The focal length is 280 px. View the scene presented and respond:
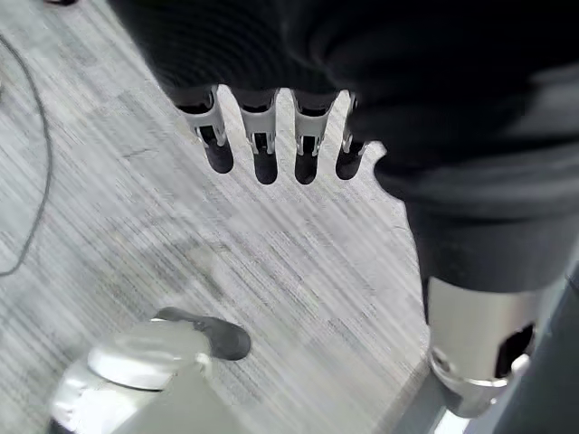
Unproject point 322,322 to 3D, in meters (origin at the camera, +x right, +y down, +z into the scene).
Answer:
(0.055, 0.182, 0.578)

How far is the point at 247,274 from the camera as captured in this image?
56.0 centimetres

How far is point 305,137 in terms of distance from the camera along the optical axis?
6.22 inches

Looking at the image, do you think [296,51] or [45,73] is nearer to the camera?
[296,51]

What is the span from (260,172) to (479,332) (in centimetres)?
15.4

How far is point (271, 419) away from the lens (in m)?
0.525

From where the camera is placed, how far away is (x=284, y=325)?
1.836ft

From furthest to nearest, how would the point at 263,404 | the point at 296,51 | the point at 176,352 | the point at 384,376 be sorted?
the point at 384,376
the point at 263,404
the point at 176,352
the point at 296,51

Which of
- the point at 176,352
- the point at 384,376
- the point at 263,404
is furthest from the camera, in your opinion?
the point at 384,376

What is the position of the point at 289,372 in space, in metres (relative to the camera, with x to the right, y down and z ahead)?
(-0.011, 0.270, 0.547)

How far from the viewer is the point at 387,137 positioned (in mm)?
60

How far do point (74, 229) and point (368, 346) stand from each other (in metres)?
0.603

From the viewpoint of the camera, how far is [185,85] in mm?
84

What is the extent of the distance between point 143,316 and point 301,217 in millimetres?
352

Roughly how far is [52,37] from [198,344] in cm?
66.4

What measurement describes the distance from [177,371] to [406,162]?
25.8 cm

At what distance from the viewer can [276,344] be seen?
21.64 inches

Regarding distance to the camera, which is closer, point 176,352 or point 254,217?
point 176,352

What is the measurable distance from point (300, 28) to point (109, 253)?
0.571 meters

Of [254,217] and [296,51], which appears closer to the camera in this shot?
[296,51]

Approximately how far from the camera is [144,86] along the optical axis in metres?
0.567

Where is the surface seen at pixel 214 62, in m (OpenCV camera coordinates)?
(-0.020, -0.043, 0.072)

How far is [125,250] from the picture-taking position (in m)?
0.517
